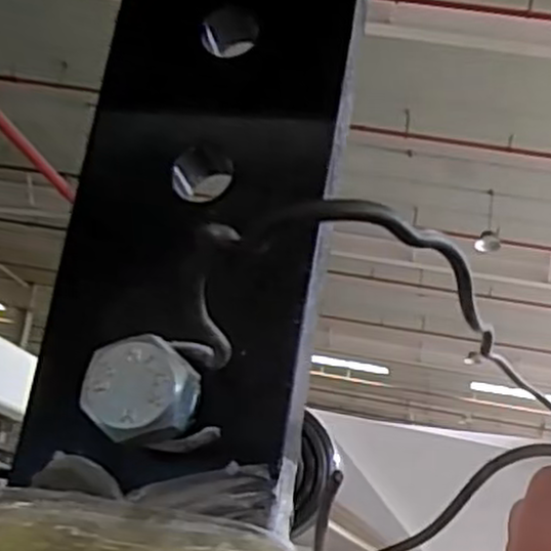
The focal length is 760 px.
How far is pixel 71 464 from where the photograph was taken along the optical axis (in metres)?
0.194

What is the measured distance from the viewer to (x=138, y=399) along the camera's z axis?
187 millimetres

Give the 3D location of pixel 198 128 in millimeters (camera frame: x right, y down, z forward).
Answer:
(-20, -39, 234)

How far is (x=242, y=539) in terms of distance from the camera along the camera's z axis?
177 mm

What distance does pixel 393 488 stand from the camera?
1.625 feet

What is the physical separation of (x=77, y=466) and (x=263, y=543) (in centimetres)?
5.1

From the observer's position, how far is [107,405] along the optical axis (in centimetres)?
18.9

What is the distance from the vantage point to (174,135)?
234mm

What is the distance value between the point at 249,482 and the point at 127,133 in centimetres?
10.7

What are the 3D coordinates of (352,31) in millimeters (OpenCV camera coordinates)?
(23, -68, 236)

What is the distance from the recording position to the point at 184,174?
23.1 centimetres

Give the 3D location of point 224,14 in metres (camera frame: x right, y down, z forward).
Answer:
(-0.013, -0.073, 0.248)

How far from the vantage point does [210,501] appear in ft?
0.606

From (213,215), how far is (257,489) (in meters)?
0.077

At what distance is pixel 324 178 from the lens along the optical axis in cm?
21.7
